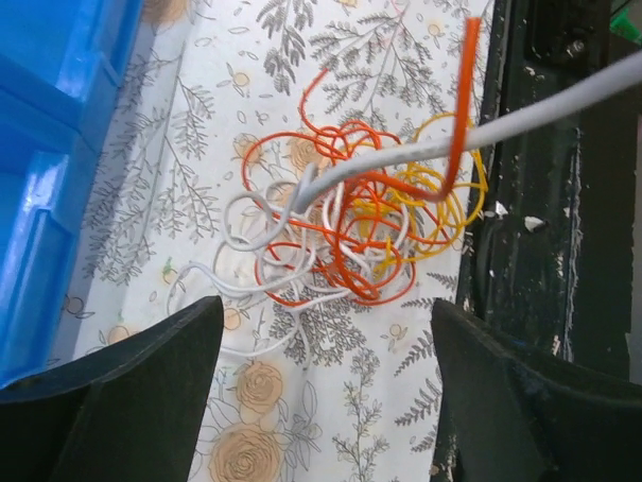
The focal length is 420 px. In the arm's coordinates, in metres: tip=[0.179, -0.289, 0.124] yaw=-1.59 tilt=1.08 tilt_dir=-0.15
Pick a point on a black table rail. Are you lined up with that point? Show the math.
Black table rail: pixel (553, 265)
Where the gripper would land if lowered straight down: (289, 321)
Offset right in the image ≈ 0.191 m
Offset up in the image ≈ 0.041 m
Image right, in the arm's axes = (cos(yaw), sin(yaw)) = (cos(-1.59), sin(-1.59)) = (-0.019, -1.000)
Image up, in the arm's axes = (-sin(yaw), cos(yaw)) = (1.000, -0.019)
Move = offset right * image right + offset up * image up = 0.191 * (-0.019, -1.000) + 0.041 * (1.000, -0.019) = (0.037, -0.192) m
Target = tip + move = (0.179, -0.289) + (0.037, -0.192) = (0.216, -0.481) m
Distance to move = sqrt(0.037^2 + (-0.192)^2) = 0.196 m
Lined up (within 0.02 m)? 0.196 >= 0.02, so no
